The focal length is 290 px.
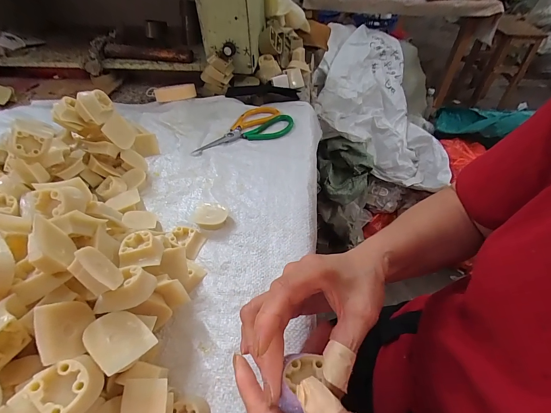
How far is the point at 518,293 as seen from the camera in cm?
19.9

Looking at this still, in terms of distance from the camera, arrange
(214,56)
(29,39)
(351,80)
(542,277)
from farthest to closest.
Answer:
(351,80) → (29,39) → (214,56) → (542,277)

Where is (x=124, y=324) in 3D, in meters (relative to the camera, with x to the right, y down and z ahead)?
(-0.120, 0.094, 0.229)

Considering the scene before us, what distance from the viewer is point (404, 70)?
1283 mm

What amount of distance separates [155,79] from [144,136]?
0.986 feet

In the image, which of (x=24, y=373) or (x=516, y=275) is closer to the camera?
(x=516, y=275)

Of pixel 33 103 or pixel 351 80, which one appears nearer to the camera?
pixel 33 103

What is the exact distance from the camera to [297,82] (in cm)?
66.5

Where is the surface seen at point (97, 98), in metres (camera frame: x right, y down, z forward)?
(-0.241, -0.146, 0.389)

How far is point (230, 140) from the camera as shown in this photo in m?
0.522

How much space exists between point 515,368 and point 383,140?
99.5 centimetres

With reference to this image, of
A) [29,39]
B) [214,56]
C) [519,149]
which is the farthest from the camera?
[29,39]

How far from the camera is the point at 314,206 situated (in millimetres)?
429

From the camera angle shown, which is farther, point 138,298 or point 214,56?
point 214,56

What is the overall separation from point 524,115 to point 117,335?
60.19 inches

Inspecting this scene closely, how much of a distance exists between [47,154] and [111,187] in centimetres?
8.1

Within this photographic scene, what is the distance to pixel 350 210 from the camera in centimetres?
112.7

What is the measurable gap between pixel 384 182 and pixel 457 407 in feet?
3.352

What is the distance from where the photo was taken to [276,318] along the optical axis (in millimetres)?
176

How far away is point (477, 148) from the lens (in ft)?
3.768

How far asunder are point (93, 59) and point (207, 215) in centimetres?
53.3

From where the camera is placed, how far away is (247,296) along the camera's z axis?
1.038 ft

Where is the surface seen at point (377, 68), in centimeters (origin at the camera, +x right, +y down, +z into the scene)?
(42.0, -57.1, 119.3)
